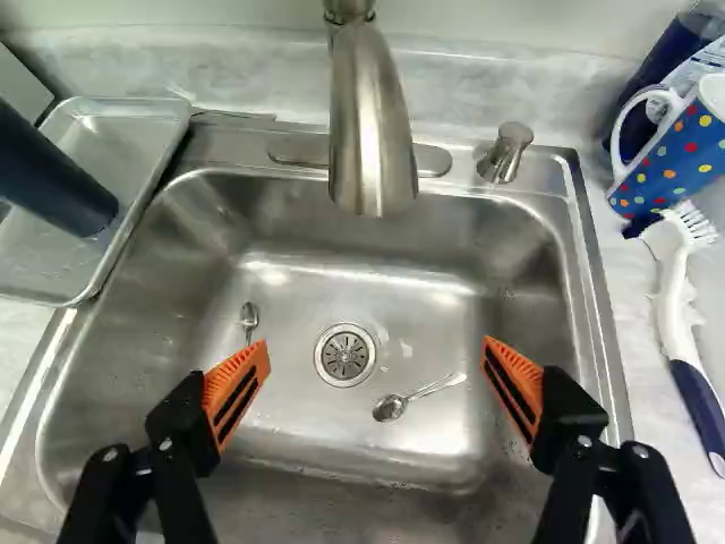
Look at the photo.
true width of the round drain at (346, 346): 0.108m
